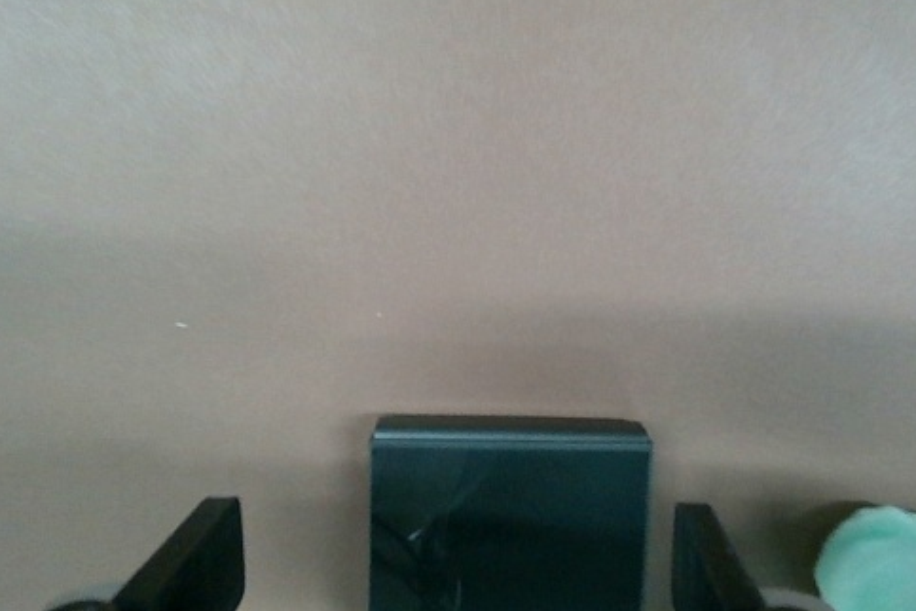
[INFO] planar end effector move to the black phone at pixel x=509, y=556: 0.010 meters to the right and 0.022 meters down
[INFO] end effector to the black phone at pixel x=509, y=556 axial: 0.023 meters
